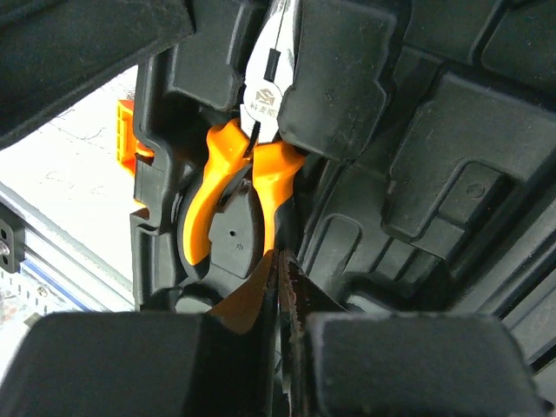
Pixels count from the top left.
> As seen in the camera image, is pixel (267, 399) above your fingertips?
No.
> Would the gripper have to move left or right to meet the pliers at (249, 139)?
Left.
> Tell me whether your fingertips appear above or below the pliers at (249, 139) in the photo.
Below.
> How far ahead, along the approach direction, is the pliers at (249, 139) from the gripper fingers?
Approx. 1.1in.
